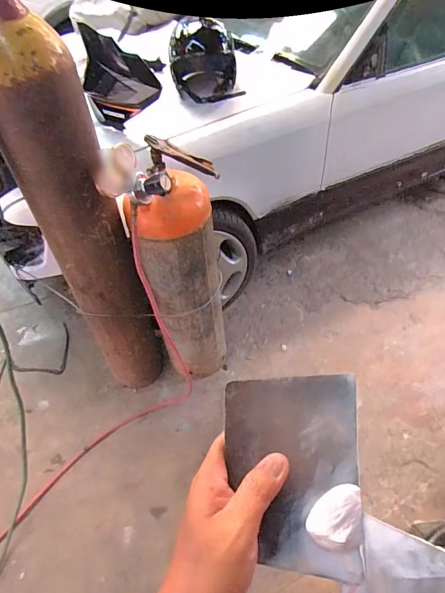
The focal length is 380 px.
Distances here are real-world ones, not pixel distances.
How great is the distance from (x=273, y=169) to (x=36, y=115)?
1.025 metres

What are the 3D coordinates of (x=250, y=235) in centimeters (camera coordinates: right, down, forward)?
(12.2, -26.4, 163.8)

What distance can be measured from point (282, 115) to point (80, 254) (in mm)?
936

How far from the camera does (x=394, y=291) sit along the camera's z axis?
6.240 feet

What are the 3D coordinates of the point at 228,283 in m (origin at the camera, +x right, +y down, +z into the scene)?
(0.029, -0.058, 1.739)

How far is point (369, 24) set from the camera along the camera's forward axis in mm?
1435

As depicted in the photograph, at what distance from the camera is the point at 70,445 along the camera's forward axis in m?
1.490

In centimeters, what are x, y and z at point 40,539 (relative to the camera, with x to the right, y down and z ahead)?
(-62.8, 83.7, 130.5)

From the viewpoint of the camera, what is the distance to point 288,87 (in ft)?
4.807

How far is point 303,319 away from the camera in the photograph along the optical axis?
72.51 inches

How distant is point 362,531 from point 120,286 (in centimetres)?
102.9

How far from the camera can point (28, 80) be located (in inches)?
28.48

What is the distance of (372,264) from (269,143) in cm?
92.7

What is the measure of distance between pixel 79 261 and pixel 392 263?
5.339 feet

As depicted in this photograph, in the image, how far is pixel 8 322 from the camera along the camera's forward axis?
185.6 centimetres

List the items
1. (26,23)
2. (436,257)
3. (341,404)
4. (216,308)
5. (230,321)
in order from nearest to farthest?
(341,404), (26,23), (216,308), (230,321), (436,257)

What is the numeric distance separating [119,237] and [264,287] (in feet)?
3.358

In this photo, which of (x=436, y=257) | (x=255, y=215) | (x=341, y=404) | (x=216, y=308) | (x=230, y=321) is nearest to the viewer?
(x=341, y=404)

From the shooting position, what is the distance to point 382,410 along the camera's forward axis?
1522mm

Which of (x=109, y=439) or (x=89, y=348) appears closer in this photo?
(x=109, y=439)

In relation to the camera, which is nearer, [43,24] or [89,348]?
[43,24]

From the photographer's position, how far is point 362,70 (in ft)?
5.029

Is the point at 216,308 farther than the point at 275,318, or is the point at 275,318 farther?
the point at 275,318
